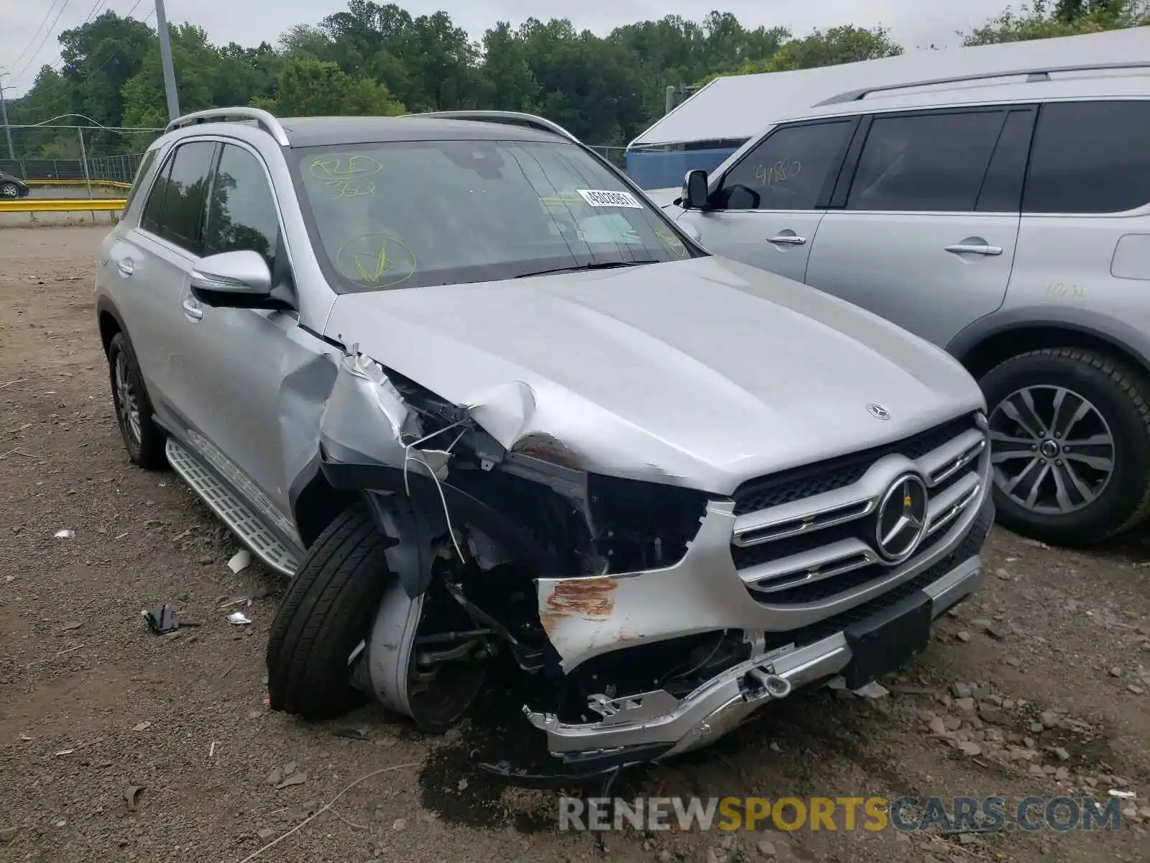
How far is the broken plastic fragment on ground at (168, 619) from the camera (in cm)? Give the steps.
Opposite edges: (153, 633), (199, 621)
Real size ≈ 18.3 cm
Size in the image = √((199 - 153)² + (633 - 621)²) = 48 px
Focal length ≈ 910 px
Depth = focal length × real size / size in the image = 910 × 18.3 / 48 = 346.9 cm
